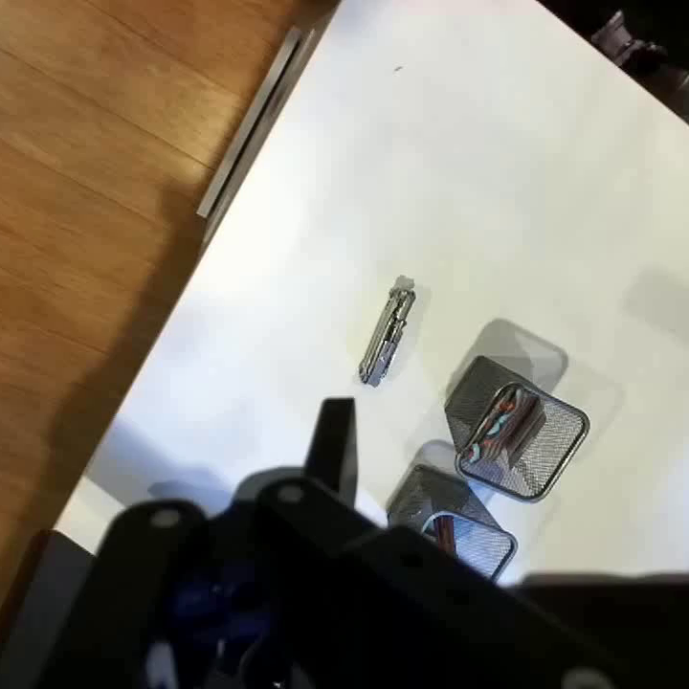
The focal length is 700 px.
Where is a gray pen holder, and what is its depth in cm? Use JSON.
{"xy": [434, 496], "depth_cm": 67.8}
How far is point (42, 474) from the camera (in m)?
1.435
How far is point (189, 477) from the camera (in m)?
0.678
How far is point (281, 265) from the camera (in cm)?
61.8
